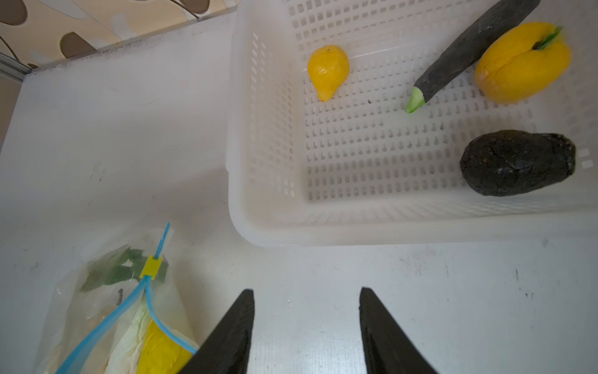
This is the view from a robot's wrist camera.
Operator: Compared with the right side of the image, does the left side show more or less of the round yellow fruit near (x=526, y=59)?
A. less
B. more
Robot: A
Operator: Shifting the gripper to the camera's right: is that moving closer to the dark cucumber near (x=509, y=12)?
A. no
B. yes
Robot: B
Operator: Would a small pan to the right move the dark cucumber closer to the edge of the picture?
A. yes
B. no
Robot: B
